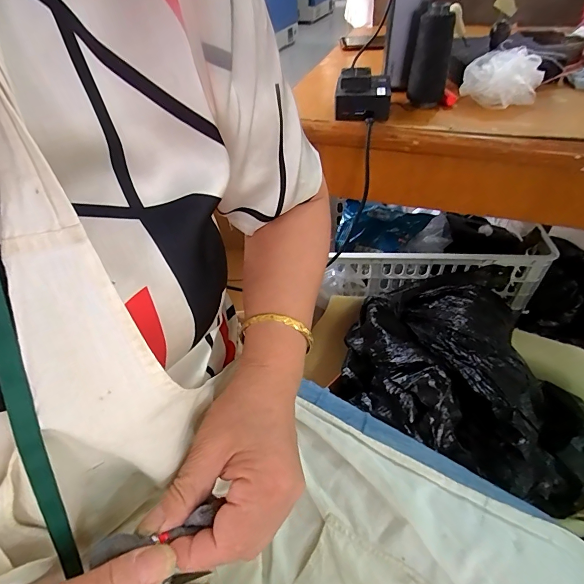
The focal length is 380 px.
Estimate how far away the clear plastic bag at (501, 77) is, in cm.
49.7
